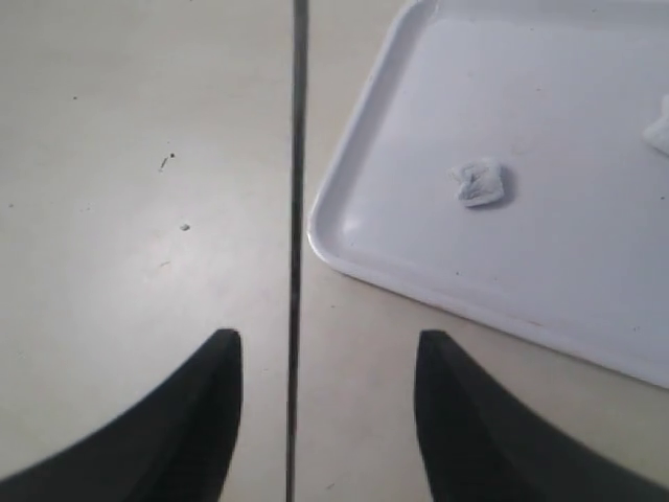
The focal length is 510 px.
Q: Guess how far the spot at x=467, y=160 is from the lens. Measure in centimetres.
A: 28.7 centimeters
Q: Compute the depth of the spot at x=591, y=213 in camera coordinates. Measure in centimetres.
A: 25.3 centimeters
Q: Could you check which is nearer to the camera, the spot at x=47, y=155 or the spot at x=36, y=453?
A: The spot at x=36, y=453
